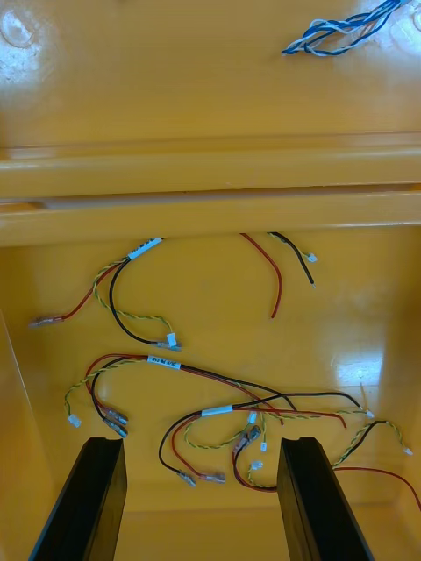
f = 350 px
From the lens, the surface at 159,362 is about 24.1 centimetres away.
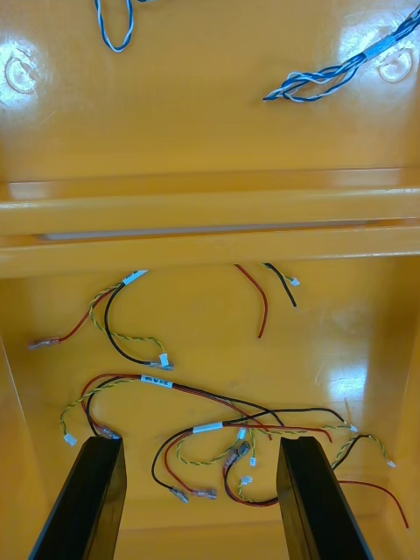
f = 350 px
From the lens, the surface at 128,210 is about 15.1 centimetres away.
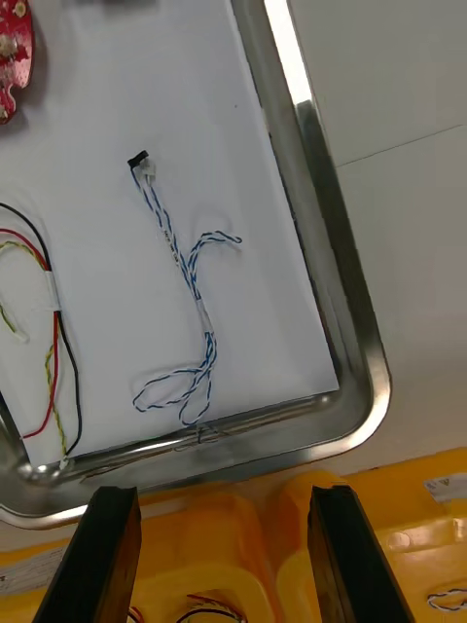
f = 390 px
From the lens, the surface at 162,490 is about 22.5 centimetres away.
